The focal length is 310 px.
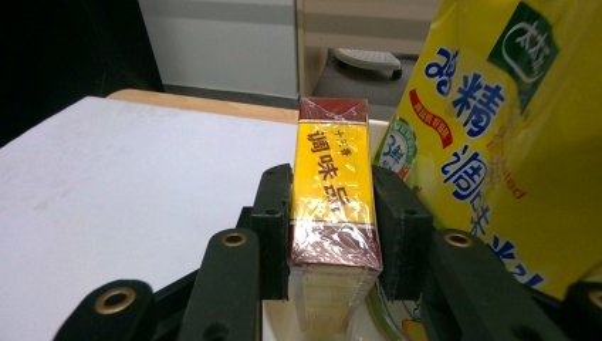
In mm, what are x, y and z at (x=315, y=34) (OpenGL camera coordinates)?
(66, 558, -1272)

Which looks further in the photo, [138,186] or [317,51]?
[317,51]

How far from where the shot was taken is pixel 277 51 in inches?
52.31

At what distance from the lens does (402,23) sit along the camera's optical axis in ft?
3.822

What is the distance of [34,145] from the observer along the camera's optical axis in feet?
1.140

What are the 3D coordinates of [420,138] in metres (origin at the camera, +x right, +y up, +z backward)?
(0.056, 0.014, -0.141)

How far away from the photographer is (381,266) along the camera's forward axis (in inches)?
3.10

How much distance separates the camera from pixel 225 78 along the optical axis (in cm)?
146.9

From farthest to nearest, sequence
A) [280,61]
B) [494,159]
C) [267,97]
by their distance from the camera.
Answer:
[267,97] > [280,61] > [494,159]

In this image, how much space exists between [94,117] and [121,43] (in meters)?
1.001

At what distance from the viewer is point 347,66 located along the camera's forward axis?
1.858 metres

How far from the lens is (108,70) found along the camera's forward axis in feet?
3.930

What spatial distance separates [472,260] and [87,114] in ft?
1.513

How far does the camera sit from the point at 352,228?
8.5 cm

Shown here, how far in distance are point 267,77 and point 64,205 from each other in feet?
4.035

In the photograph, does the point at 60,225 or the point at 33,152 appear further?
the point at 33,152

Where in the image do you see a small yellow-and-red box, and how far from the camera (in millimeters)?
(334, 192), 91 millimeters

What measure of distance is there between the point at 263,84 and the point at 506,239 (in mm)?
1427

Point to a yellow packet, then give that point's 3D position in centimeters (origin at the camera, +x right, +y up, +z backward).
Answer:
[490,127], at (6.9, 1.6, -11.1)
